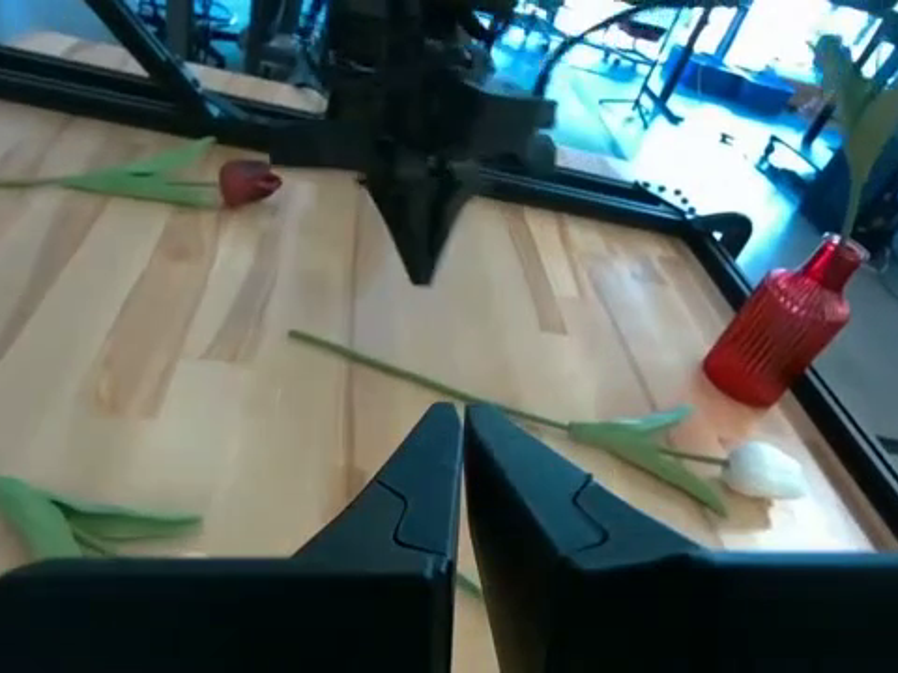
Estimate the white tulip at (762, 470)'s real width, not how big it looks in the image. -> 3.1 centimetres
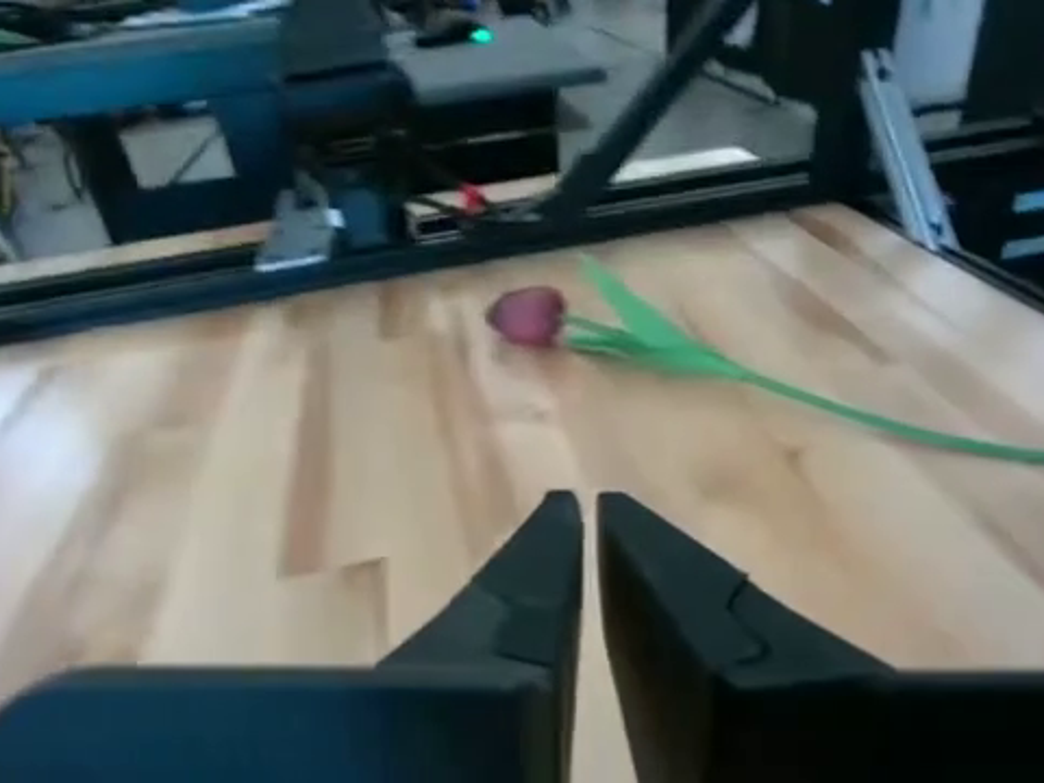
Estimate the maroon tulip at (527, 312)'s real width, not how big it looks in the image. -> 3.2 centimetres
